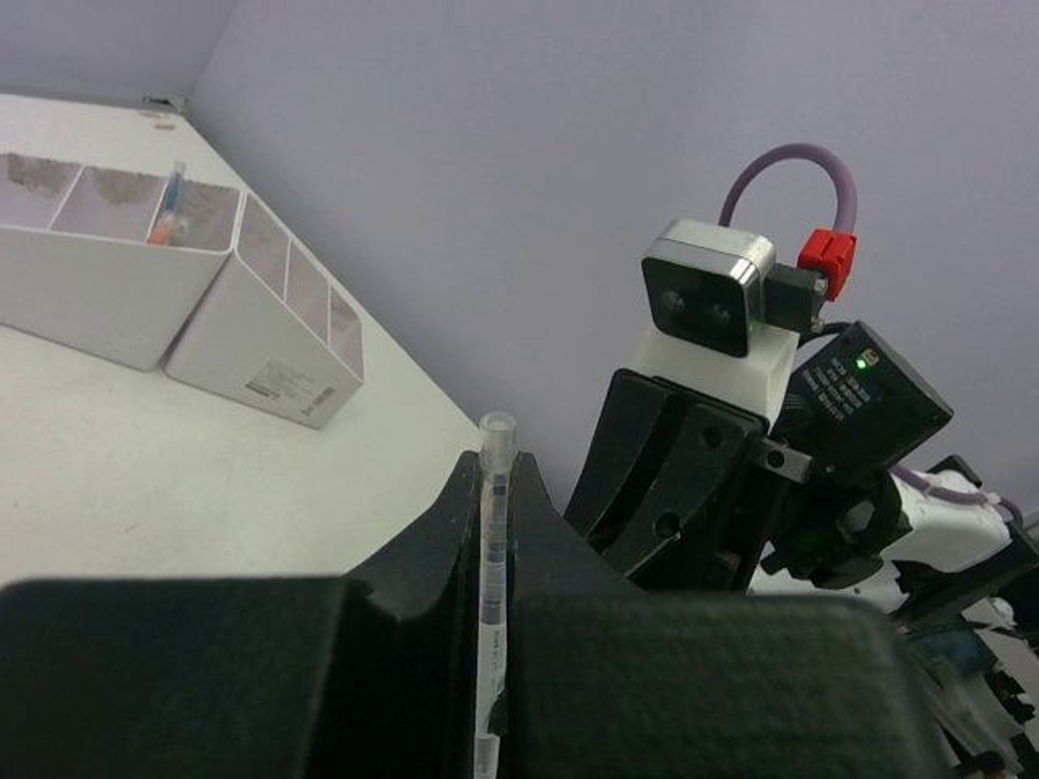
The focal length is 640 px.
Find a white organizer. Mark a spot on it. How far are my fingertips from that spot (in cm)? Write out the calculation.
Where the fingertips would meet: at (494, 498), depth: about 14.8 cm
White organizer: at (85, 284), depth: about 42.7 cm
Ahead = object depth - fingertip depth = 42.7 - 14.8 = 27.9 cm
Right of the fingertips: about -29.5 cm
Down from the fingertips: about -9.9 cm
Distance = sqrt(ahead^2 + right^2 + down^2) = sqrt(27.9^2 + (-29.5)^2 + (-9.9)^2) = 41.8 cm
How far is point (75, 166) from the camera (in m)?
0.459
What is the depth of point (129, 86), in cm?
73.6
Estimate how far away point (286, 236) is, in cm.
53.4
